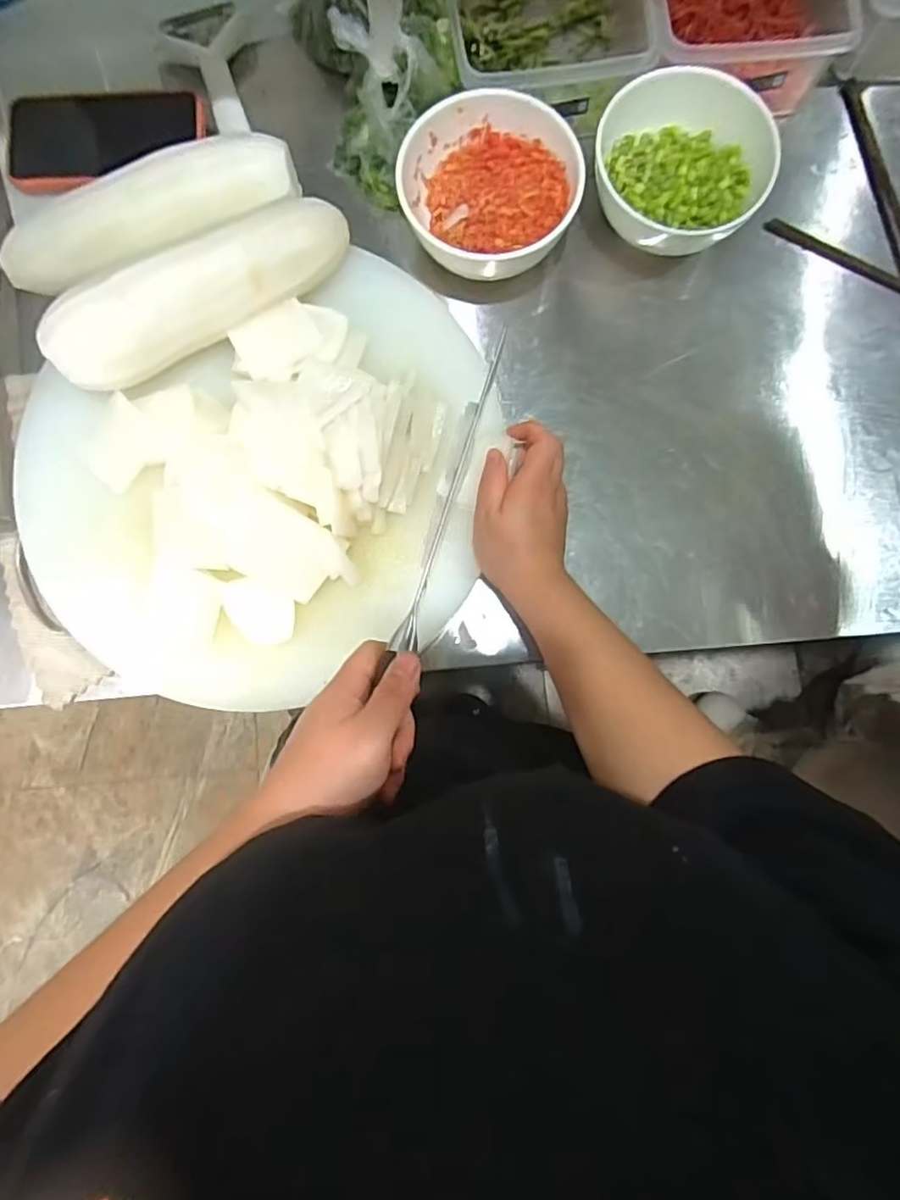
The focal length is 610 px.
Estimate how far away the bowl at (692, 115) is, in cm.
48.6
